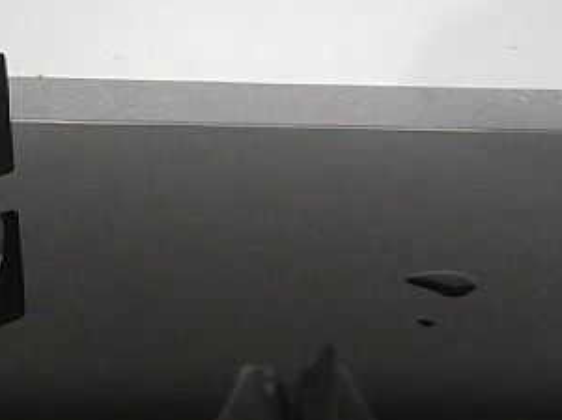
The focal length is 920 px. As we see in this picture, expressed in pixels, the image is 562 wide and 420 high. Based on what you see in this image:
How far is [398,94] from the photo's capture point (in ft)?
1.786

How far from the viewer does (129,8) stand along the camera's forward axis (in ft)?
1.745

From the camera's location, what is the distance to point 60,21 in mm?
533

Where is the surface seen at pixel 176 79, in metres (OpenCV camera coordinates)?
(-0.063, -0.079, 0.552)

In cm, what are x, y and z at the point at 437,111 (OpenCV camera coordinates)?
(8.9, -5.6, 51.8)

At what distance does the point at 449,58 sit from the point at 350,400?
475 millimetres

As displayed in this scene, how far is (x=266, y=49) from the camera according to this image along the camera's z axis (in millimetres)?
547

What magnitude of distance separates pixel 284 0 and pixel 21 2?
0.151 m

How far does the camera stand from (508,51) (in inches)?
21.80

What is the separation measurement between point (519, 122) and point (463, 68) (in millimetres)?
67

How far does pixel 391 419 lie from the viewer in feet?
0.861

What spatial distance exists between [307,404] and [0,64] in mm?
281

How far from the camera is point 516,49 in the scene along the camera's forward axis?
0.553m

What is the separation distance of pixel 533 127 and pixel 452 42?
0.085m

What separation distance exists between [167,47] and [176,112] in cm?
6.5

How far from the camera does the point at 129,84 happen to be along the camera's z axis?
1.779 ft

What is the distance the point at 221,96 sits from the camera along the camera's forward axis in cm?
52.7

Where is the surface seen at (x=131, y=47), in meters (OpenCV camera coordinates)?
(-0.088, -0.096, 0.542)
